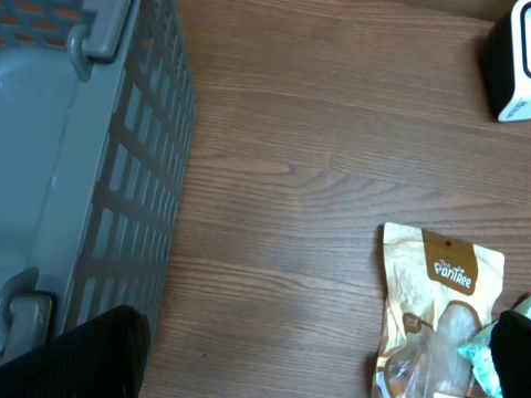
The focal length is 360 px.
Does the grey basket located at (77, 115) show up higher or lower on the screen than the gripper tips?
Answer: Higher
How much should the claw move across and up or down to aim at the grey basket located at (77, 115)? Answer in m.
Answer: Left by 0.090 metres / up by 0.041 metres
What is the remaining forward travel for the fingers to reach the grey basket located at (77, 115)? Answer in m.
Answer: Approx. 0.065 metres
